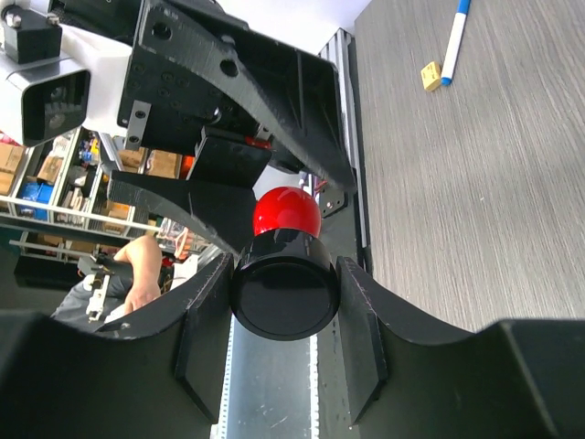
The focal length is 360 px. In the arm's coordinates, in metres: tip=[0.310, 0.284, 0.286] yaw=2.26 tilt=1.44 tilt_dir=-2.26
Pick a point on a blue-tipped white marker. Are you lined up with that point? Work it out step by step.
Blue-tipped white marker: pixel (450, 63)
Spot straight below the gripper: (287, 262)
Gap right in the image ≈ -0.035 m (measured parallel to the ground, though from here the point appears right of the landing spot)
Gap up in the image ≈ 0.327 m
Image right, in the arm's axes = (cos(yaw), sin(yaw)) = (cos(2.26), sin(2.26)) = (-0.636, 0.772)
Image up, in the arm's axes = (-sin(yaw), cos(yaw)) = (-0.772, -0.636)
Move = gap right × image right + gap up × image up = -0.035 × (-0.636, 0.772) + 0.327 × (-0.772, -0.636) = (-0.230, -0.235) m
Goal = tip + move = (0.310, 0.284) + (-0.230, -0.235) = (0.080, 0.049) m
Distance to move = √((-0.230)² + (-0.235)²) = 0.329 m
Lined up (within 0.02 m)? 0.329 ≥ 0.02, so no
